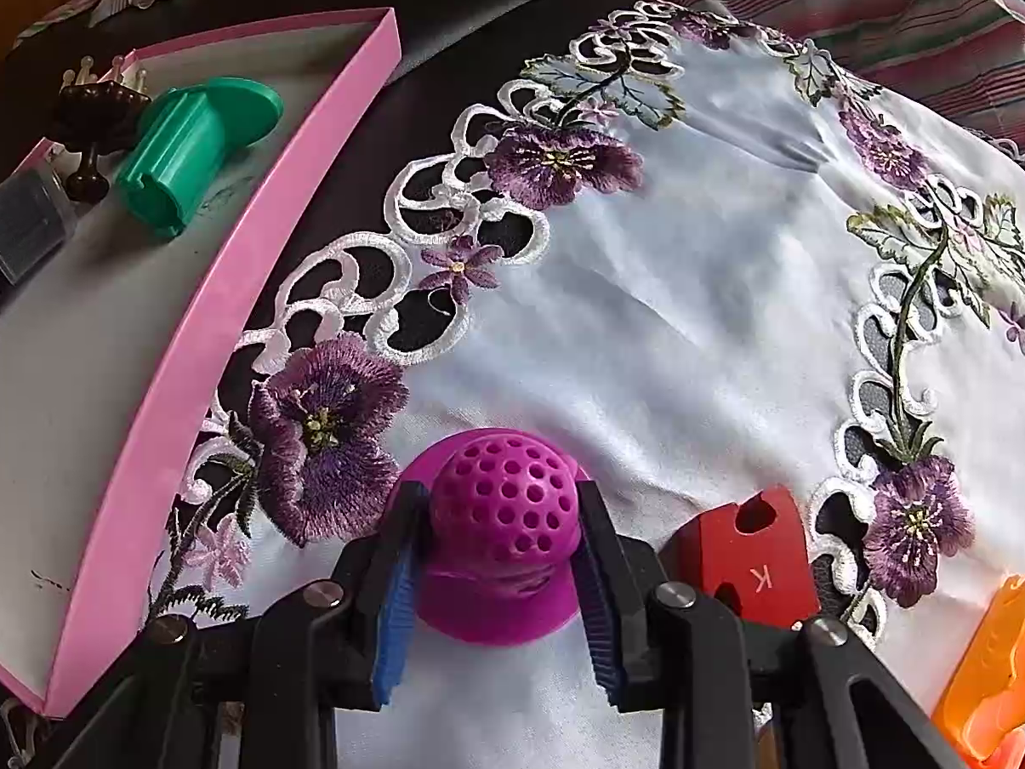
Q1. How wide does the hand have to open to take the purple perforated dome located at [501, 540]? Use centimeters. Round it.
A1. 3

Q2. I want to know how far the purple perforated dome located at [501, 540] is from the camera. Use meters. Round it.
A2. 0.09

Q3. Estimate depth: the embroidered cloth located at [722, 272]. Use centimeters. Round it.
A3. 17

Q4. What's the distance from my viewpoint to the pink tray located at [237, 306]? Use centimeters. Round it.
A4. 15

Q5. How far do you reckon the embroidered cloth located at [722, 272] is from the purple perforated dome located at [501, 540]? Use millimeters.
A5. 130

